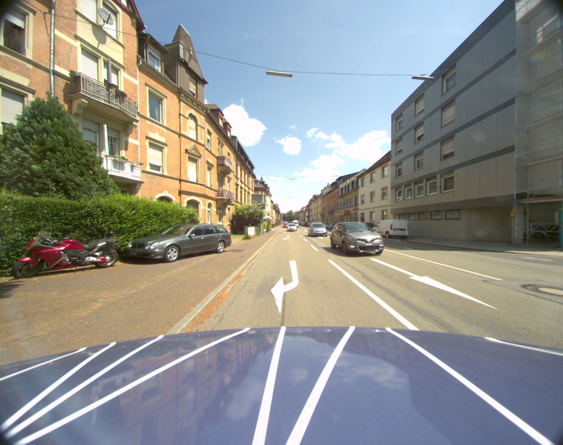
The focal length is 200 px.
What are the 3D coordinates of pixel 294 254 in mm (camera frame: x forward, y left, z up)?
(10777, -689, -1703)

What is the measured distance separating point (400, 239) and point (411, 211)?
10.7ft

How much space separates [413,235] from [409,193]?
4.67 m

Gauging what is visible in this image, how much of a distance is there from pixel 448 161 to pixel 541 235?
7329 mm

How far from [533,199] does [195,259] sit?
18.6 meters

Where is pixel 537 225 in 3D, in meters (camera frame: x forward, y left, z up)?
(10.83, -13.83, -0.17)

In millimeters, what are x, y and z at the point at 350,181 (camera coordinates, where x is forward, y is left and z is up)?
(42582, -14372, 8538)

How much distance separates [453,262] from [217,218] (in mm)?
18741

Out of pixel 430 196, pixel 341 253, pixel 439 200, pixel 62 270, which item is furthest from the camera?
pixel 430 196

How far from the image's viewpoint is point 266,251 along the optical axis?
1267 centimetres

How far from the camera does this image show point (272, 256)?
34.0 ft

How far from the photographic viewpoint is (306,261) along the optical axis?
8.83m

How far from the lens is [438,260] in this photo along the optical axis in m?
8.37

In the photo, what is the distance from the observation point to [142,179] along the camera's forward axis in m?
12.7

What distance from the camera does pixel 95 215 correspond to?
694 cm

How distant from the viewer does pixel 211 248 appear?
9.55 meters

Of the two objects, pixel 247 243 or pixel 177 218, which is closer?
pixel 177 218

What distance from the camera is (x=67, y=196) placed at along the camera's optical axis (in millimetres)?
6667

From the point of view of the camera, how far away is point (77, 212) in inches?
257

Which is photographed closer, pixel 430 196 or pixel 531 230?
pixel 531 230

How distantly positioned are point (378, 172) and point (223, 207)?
73.8 feet

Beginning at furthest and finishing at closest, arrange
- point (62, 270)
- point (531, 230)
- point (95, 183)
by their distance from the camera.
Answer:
point (531, 230), point (95, 183), point (62, 270)

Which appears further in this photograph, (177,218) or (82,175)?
(177,218)
